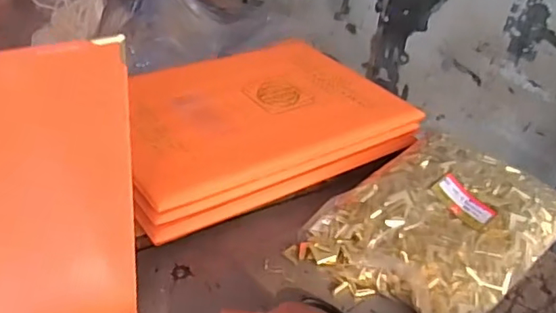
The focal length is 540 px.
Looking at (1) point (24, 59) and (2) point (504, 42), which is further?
(2) point (504, 42)

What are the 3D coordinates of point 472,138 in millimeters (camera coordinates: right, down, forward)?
(433, -43, 1225)

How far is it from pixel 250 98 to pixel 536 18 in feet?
2.251

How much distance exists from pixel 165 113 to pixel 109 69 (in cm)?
27.7

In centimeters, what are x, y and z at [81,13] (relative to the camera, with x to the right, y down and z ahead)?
(-28.3, -20.6, 75.7)

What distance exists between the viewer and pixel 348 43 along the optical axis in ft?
4.998

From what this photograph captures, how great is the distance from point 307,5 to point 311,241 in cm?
126.1

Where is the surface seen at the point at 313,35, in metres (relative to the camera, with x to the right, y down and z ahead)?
(0.106, -0.371, 1.634)

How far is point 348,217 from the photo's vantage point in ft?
1.739

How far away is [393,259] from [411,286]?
0.094 feet

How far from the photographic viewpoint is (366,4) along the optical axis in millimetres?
1437

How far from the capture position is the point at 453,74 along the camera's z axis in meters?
1.232

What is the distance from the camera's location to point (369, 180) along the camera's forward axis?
55.2cm

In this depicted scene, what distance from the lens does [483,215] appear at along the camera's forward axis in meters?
0.505

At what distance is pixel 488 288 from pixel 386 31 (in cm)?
101.9

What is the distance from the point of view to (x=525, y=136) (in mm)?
1106

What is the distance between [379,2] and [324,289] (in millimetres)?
1064

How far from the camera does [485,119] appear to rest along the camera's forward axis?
3.876ft

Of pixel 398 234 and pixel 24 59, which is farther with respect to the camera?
pixel 398 234

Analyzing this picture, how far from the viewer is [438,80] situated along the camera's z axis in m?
1.272

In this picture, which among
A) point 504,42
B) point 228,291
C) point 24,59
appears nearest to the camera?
point 24,59

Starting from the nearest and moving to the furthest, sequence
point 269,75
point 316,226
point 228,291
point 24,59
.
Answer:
1. point 24,59
2. point 228,291
3. point 316,226
4. point 269,75

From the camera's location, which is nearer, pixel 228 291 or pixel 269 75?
pixel 228 291
